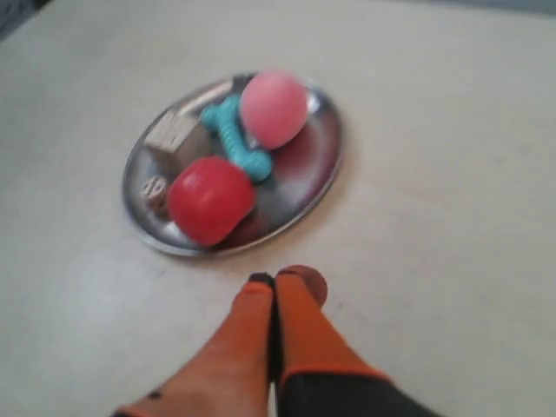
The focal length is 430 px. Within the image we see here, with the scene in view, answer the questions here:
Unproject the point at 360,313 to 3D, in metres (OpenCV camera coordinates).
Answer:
(0.072, 0.104, 0.366)

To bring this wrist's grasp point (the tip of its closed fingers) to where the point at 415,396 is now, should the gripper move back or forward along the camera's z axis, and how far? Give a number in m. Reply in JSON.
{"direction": "forward", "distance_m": 0.199}

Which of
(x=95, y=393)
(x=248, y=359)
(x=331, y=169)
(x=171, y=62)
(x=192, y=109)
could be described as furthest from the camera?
(x=171, y=62)

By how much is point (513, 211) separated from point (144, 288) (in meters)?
0.36

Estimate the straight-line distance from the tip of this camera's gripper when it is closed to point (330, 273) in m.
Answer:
0.28

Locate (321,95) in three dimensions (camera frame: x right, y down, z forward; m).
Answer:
(0.054, -0.117, 0.527)

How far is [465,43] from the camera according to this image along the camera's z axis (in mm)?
542

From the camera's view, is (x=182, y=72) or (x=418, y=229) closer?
(x=418, y=229)

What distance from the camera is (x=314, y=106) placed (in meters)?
0.53

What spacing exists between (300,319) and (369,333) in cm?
28.9

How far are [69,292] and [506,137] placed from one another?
479 millimetres

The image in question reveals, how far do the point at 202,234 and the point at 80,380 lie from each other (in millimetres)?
170

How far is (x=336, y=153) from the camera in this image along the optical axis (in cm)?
46.3

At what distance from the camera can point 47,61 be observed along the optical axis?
0.77 m

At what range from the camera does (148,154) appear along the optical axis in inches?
20.82

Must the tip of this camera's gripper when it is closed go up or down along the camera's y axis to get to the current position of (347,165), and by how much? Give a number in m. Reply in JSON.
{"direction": "up", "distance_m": 0.060}

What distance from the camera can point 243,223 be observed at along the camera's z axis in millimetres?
443

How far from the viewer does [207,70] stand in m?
0.64

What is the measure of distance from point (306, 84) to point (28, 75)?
1.689 ft

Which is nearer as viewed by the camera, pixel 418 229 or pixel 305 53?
pixel 418 229

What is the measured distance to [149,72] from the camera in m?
0.67

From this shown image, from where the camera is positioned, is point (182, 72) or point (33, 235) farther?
point (182, 72)

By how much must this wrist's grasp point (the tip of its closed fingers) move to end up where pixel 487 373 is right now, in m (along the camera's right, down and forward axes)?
(0.156, 0.103, 0.198)

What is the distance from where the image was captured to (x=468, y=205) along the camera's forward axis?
1.328 feet

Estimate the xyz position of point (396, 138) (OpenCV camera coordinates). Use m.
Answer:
(0.132, -0.058, 0.475)

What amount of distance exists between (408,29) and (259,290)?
0.57 m

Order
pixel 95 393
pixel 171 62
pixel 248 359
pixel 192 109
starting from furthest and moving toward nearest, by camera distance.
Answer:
pixel 171 62, pixel 192 109, pixel 95 393, pixel 248 359
